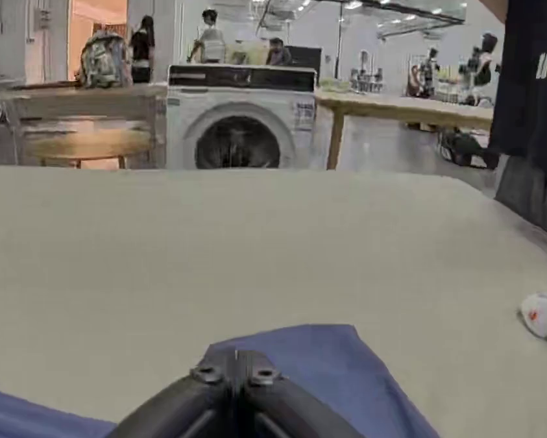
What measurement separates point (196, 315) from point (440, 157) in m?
4.89

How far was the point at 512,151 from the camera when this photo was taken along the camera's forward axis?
0.74 m

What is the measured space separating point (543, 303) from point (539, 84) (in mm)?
491

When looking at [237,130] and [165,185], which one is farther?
[237,130]

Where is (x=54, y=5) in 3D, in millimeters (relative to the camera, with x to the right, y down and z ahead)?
(-3781, -3712, 4925)

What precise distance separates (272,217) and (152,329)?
0.36 meters

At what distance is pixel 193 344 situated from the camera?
361mm

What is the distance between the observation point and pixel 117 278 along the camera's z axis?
451 millimetres

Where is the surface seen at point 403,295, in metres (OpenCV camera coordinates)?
(0.174, 0.103, 0.470)

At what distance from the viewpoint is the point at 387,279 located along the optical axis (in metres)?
0.50

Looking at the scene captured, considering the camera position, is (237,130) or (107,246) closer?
(107,246)

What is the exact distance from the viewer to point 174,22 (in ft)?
17.82

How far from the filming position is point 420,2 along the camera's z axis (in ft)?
23.20

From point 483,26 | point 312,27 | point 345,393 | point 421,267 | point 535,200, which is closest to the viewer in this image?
point 345,393

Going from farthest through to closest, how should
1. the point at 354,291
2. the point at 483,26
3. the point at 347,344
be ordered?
1. the point at 483,26
2. the point at 354,291
3. the point at 347,344

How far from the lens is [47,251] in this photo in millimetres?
484

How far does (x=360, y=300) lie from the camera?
0.46 meters

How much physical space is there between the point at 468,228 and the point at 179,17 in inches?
251.55

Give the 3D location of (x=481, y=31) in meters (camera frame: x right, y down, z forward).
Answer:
(3.749, -3.162, 5.289)

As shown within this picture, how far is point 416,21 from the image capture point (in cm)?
701.4

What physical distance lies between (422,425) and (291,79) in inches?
51.34

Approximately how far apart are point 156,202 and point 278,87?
0.84m

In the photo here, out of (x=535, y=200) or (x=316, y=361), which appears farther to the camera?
(x=535, y=200)
